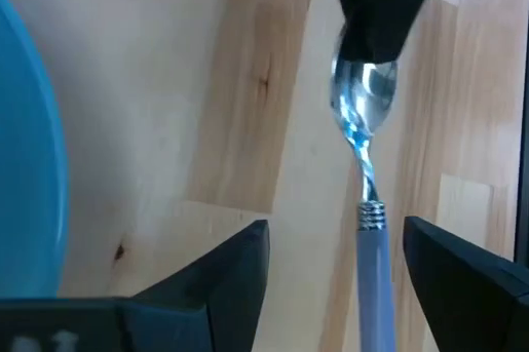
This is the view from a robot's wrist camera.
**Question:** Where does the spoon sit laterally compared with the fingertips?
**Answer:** 1.1 centimetres right

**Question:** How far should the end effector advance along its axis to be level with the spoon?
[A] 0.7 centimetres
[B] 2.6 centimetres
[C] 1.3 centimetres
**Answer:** [B] 2.6 centimetres

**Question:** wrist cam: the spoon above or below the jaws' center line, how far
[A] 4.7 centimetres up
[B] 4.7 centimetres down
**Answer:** [A] 4.7 centimetres up

